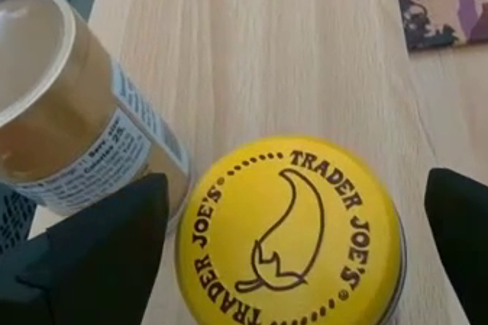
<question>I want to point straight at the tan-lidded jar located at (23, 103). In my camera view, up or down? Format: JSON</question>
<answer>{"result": "up"}</answer>
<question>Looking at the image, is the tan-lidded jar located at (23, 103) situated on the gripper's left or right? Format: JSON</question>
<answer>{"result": "left"}</answer>
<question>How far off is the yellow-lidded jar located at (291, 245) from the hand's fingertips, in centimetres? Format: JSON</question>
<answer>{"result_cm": 1.9}</answer>
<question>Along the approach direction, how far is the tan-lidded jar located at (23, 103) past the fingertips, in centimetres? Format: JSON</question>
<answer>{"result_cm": 2.5}</answer>
